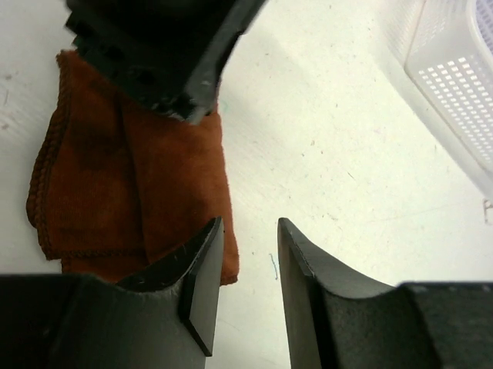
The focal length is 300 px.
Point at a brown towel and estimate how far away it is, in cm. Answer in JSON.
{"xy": [129, 180], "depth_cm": 19.5}
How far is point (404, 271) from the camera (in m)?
0.37
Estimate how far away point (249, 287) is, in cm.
25.6
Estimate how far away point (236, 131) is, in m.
0.27
